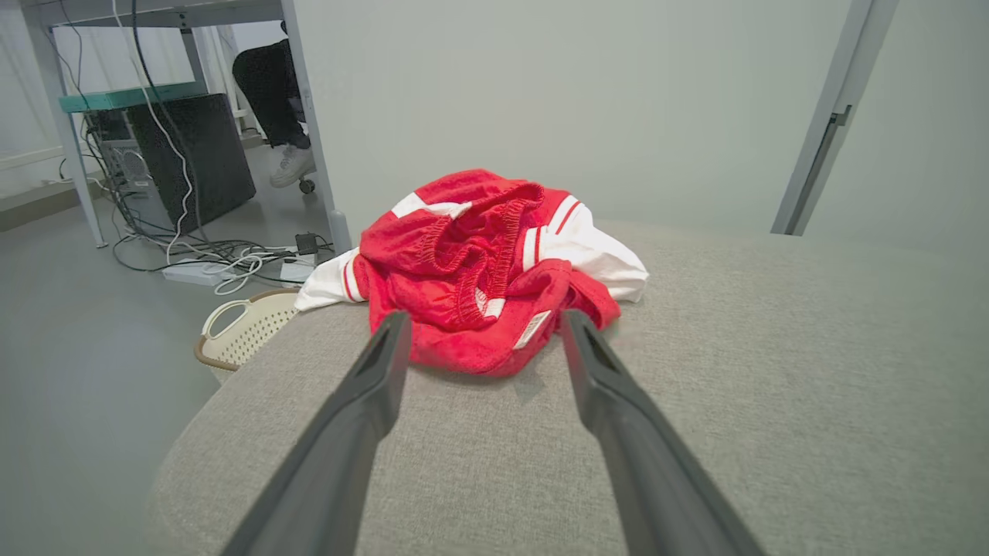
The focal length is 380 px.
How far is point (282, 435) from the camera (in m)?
0.239
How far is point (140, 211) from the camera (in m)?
1.380
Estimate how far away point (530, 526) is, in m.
0.190
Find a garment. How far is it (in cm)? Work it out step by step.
Position in the image: (263, 64)
Edges: (258, 48), (280, 144)
Size in pixels = √((280 − 258)² + (144 − 48)²) = 98 px
Physical size ≈ 36.6 cm
Distance from the camera = focal length × physical size ÷ size in pixels = 380 × 36.6 ÷ 98 = 141.9 cm
